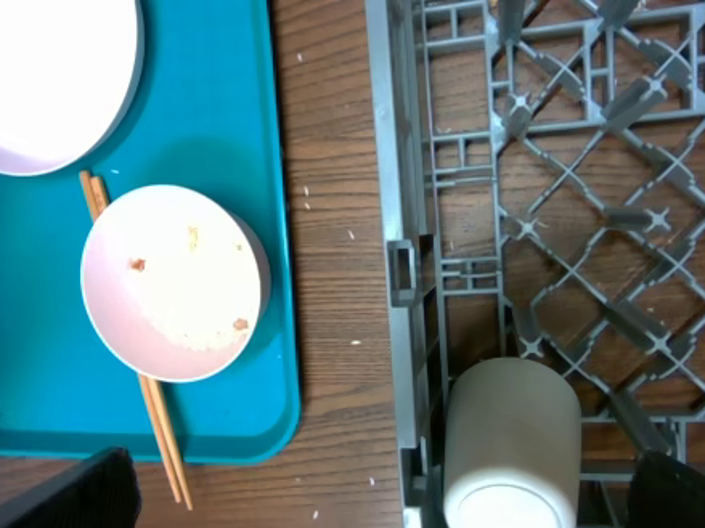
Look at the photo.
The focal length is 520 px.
Is the pinkish-white bowl at column 130, row 227 positioned less than 70 centimeters from the arm's fingertips? (yes/no)
=> Yes.
With respect to the gripper, is the teal tray at column 37, row 392 located on the left or on the right?
=> Left.
If the hand keeps moving straight where it points, how far until the fingertips are level with the teal tray at column 37, row 392? Round it.
=> 26 centimeters.
